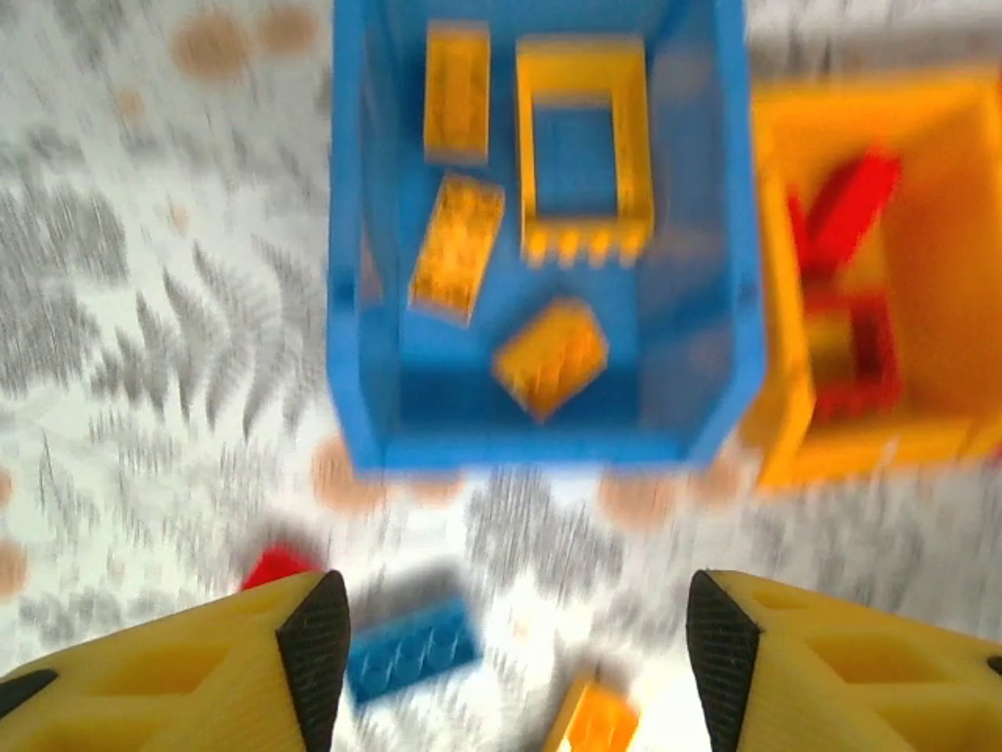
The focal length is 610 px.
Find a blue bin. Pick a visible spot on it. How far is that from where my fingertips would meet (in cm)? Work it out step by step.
Where the fingertips would meet: pixel (518, 600), depth ≈ 9.4 cm
Blue bin: pixel (548, 447), depth ≈ 26.1 cm
Ahead = object depth − fingertip depth = 26.1 − 9.4 = 16.7 cm
Right of the fingertips ≈ 1.6 cm
Down from the fingertips ≈ -0.4 cm
Total distance = √(ahead² + right² + down²) = √(16.7² + 1.6² + (-0.4)²) = 16.8 cm
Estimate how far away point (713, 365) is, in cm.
23.3
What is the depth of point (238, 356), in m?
0.310
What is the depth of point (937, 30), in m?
0.357
